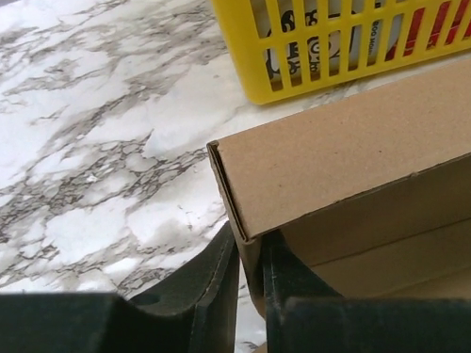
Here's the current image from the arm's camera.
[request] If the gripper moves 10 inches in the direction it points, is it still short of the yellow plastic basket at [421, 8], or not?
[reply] nope
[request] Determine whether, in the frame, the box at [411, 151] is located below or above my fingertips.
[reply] above
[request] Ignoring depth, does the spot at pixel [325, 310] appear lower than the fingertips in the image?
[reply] yep
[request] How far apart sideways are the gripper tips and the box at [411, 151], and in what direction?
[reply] right by 1.9 inches
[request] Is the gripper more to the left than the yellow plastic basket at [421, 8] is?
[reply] yep
